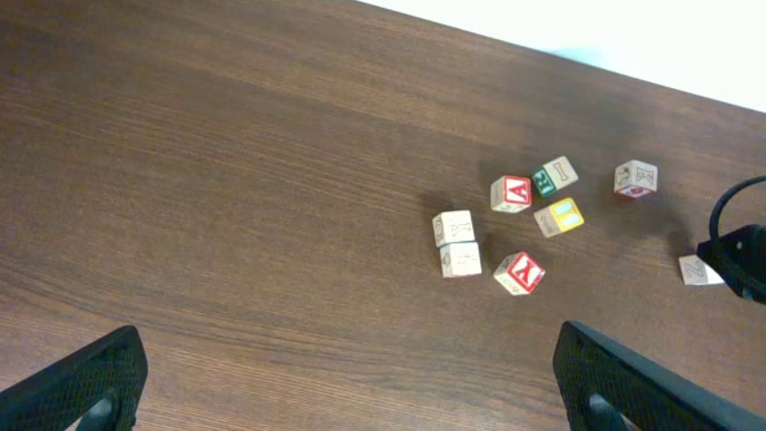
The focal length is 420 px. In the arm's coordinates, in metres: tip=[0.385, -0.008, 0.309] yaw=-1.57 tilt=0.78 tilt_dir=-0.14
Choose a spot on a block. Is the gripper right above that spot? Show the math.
Block: at (520, 273)
Spot straight below the gripper: (306, 337)
Error right in the image ~ 0.206 m
Error up in the image ~ 0.060 m
Image right, in the arm's axes = (cos(yaw), sin(yaw)) = (cos(-1.57), sin(-1.57)) = (0.001, -1.000)
Image up, in the arm's axes = (-sin(yaw), cos(yaw)) = (1.000, 0.001)
Move = error right * image right + error up * image up = 0.206 * (0.001, -1.000) + 0.060 * (1.000, 0.001) = (0.060, -0.206) m
Goal = tip + move = (0.385, -0.008) + (0.060, -0.206) = (0.445, -0.214) m
Length of the move = sqrt(0.060**2 + (-0.206)**2) = 0.215 m
Lined up (within 0.02 m)? 0.215 >= 0.02, so no
